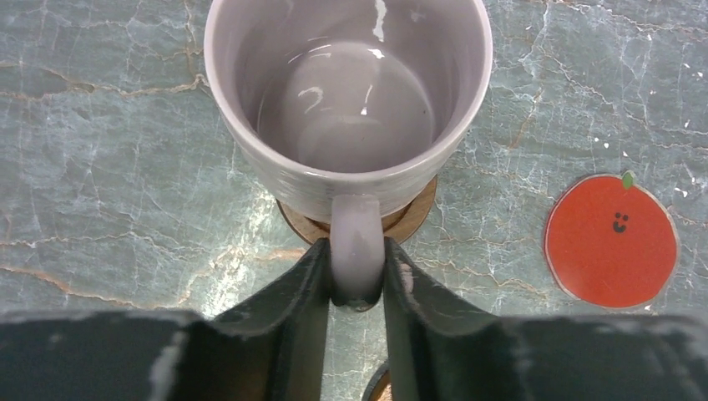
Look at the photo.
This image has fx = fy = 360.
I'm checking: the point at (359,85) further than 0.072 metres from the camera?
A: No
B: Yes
B: Yes
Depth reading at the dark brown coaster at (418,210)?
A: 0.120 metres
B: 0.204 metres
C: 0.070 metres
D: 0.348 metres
B: 0.204 metres
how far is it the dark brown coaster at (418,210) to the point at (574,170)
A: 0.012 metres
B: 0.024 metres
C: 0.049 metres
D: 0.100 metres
D: 0.100 metres
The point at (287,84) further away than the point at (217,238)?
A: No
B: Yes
A: No
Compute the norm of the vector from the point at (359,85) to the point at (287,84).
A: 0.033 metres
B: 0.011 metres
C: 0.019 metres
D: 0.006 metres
A: 0.033 metres
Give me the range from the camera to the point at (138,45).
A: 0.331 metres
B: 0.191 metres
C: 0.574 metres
B: 0.191 metres
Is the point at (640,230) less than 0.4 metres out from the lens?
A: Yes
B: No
A: Yes
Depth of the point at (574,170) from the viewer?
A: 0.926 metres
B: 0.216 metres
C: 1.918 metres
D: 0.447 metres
B: 0.216 metres
